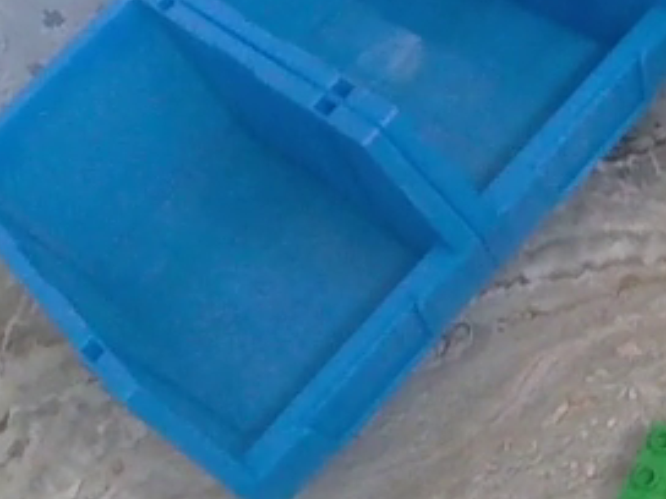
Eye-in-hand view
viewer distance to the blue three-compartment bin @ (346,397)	16.4 inches
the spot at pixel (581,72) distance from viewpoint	19.9 inches
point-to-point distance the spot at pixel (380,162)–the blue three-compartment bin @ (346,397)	4.0 inches
